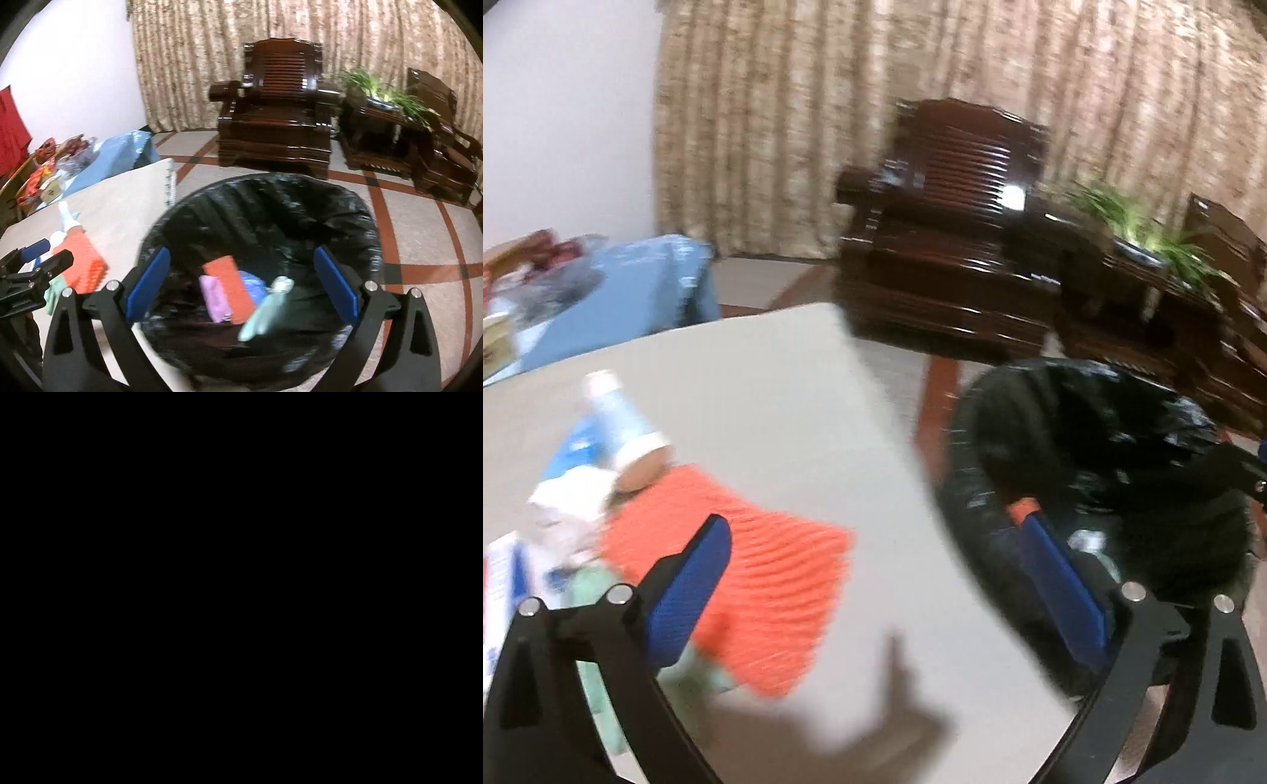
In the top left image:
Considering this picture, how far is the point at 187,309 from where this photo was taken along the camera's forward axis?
238 millimetres

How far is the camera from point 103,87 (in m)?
1.384

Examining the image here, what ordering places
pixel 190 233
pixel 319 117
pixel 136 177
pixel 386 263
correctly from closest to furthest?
pixel 190 233 → pixel 136 177 → pixel 386 263 → pixel 319 117

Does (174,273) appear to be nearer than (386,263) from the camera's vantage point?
Yes

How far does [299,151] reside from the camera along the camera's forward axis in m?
1.097

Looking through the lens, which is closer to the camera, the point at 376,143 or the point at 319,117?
the point at 319,117

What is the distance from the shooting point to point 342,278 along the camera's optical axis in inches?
2.88

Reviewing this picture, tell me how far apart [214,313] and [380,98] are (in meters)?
1.530

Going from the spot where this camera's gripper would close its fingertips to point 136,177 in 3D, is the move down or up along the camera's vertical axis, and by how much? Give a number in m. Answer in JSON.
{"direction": "up", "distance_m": 0.094}

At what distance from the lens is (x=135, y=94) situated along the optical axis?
1.889m

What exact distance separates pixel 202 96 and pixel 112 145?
4.762 feet

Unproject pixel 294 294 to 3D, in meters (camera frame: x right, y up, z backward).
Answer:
(0.095, -0.174, -0.291)

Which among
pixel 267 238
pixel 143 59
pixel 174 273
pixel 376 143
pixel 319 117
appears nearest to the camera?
pixel 174 273

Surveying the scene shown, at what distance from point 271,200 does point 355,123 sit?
118.5 centimetres

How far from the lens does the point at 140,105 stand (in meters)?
2.045

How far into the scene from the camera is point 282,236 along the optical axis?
0.374 meters

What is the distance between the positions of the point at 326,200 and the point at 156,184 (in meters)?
0.384

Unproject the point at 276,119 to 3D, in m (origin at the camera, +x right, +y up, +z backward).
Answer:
(0.222, 0.505, -1.113)

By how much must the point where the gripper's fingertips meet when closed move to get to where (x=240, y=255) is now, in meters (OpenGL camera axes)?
(-0.005, -0.080, -0.234)

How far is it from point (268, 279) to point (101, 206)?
442 mm

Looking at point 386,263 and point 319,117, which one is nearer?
point 386,263

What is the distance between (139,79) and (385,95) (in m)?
2.771

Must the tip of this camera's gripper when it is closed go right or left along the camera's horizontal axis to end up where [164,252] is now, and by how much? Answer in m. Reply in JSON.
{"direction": "left", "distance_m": 0.048}

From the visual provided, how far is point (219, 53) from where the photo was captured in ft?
4.944

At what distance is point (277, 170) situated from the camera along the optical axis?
1279mm

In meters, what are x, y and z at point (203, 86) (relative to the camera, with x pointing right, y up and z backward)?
(-0.443, 1.266, -1.789)

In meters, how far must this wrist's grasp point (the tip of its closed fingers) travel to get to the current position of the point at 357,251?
0.169
